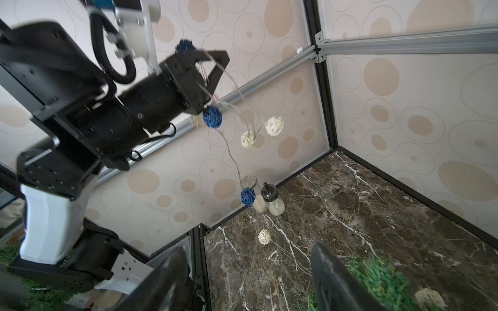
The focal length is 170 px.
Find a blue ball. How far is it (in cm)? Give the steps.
Location: (211, 114)
Opposite edges: (212, 106), (212, 127)
Span in the image = 127 - 106 = 21 px
Real span ≈ 2.6 cm
Depth = focal length * real span / span in the image = 170 * 2.6 / 21 = 21.0 cm
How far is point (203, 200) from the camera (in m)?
0.770
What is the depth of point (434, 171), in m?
0.486
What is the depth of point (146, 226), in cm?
73.2
